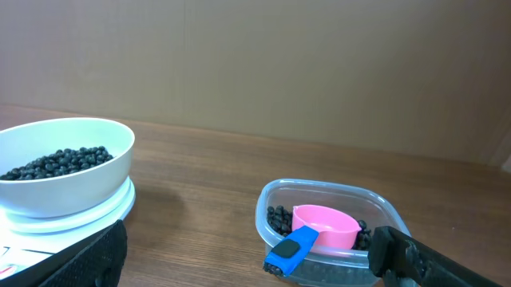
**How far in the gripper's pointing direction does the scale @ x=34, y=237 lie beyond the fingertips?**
0.136 meters.

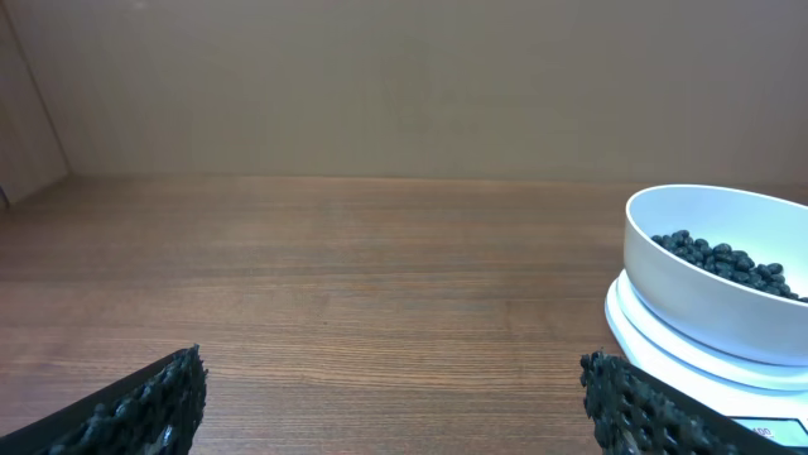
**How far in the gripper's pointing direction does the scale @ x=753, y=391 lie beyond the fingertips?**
0.119 meters.

